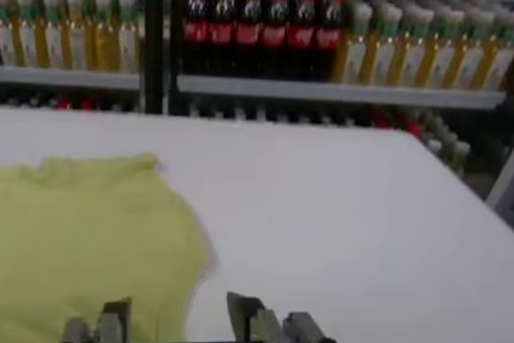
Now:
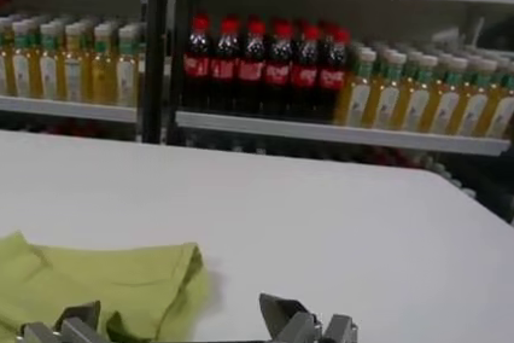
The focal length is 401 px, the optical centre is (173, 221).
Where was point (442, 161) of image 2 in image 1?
[441, 114]
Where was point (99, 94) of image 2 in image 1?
[103, 63]
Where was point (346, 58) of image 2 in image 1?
[343, 16]
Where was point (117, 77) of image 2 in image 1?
[119, 45]
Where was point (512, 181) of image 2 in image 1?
[505, 132]
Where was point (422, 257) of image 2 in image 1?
[376, 212]
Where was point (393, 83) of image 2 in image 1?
[389, 40]
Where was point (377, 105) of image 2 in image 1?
[372, 63]
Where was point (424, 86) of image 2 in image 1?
[419, 42]
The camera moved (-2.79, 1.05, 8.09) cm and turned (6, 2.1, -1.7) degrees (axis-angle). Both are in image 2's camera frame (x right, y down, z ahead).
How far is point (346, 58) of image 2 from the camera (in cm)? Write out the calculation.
Match in image 1: (343, 16)
Lens distortion: small
Without the rotation = (343, 16) rotated by (-6, -2.1, 1.7) degrees = (324, 73)
Shift in x = 324 − 346 = -22 px
Pixels from centre = 324 − 173 = 151 px
Depth = (focal length × move right − pixels from centre × move ahead) ÷ shift = (401 × (-2.79) − 151 × 8.09) ÷ (-22) = (-1118.79 − 1221.59) ÷ (-22) = -2340.38 ÷ (-22) = 106.4 cm
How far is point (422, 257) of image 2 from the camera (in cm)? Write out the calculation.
Match in image 1: (376, 212)
Lens distortion: small
Without the rotation = (376, 212) rotated by (-6, -2.1, 1.7) degrees = (358, 260)
Shift in x = 358 − 422 = -64 px
Pixels from centre = 358 − 173 = 185 px
Depth = (focal length × move right − pixels from centre × move ahead) ÷ shift = (401 × (-2.79) − 185 × 8.09) ÷ (-64) = (-1118.79 − 1496.65) ÷ (-64) = -2615.44 ÷ (-64) = 40.9 cm
